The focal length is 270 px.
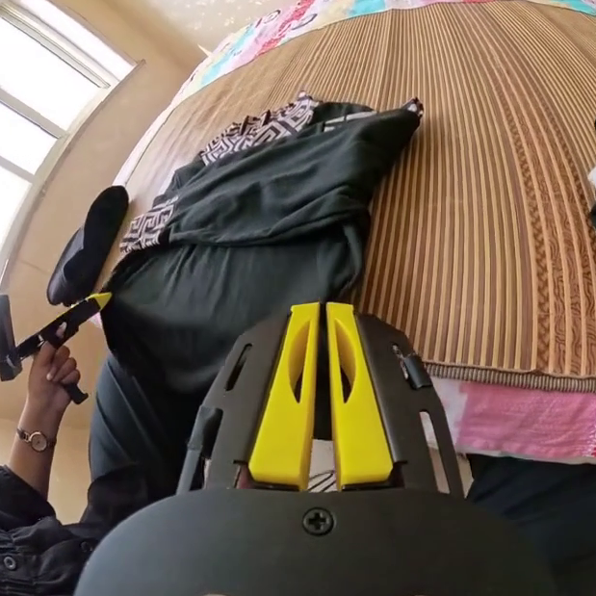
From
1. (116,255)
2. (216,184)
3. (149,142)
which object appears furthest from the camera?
(149,142)

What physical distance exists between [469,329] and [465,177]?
14.5cm

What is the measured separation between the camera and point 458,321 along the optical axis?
173 millimetres

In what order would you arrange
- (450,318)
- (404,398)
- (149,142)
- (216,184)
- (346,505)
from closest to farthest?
(346,505), (404,398), (450,318), (216,184), (149,142)

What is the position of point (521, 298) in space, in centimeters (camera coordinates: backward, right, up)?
(-15.2, 15.9, 0.2)

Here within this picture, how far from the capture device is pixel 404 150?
0.26 m

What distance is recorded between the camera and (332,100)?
1.195ft

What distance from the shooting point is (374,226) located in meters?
0.24

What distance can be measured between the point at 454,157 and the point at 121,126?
5.919 feet

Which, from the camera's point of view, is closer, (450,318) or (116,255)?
(450,318)

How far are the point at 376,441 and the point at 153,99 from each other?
2038 millimetres

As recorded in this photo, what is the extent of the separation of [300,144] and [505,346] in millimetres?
316

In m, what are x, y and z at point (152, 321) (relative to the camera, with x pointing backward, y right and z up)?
(-0.351, -0.205, -0.030)

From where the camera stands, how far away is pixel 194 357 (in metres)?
0.32

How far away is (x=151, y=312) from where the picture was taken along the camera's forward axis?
357 mm

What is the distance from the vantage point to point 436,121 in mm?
248

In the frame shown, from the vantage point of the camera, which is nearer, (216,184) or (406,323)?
(406,323)

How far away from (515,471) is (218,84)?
119.0cm

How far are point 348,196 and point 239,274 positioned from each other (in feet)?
0.47

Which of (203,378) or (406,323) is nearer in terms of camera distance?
(406,323)

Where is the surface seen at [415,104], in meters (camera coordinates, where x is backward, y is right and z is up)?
(-0.251, 0.131, 0.228)

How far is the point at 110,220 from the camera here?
648 mm

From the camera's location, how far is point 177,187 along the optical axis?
0.48m
